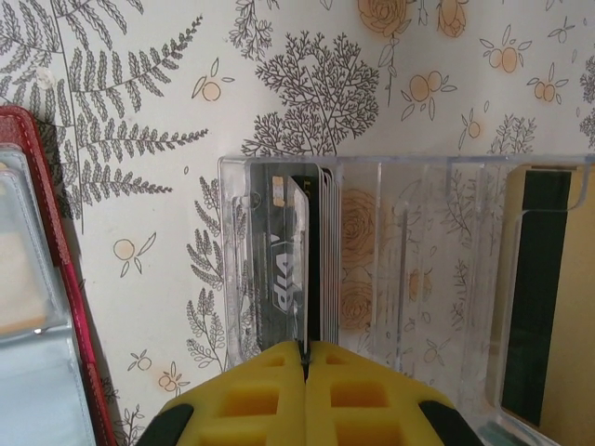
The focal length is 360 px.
is point (80, 362) further away than 30 cm from cam
(yes/no)
Answer:
no
Is point (132, 86) farther from the camera than point (359, 179), or is it the other way around?
Answer:
point (359, 179)
Depth-wise, which is further back, point (204, 40) or point (334, 158)?
Answer:
point (334, 158)
How far off is point (359, 179) from point (334, 158) (cm)?
Answer:
roughly 1.7 cm
Point (188, 304) is how far from the camera (cm)?
Answer:
roughly 16.0 cm
What is the distance between point (80, 362) and point (345, 185), measured point to point (cm)?
Answer:
roughly 13.6 cm
Depth to point (345, 185), please. I need it in cm.
Answer:
roughly 17.5 cm
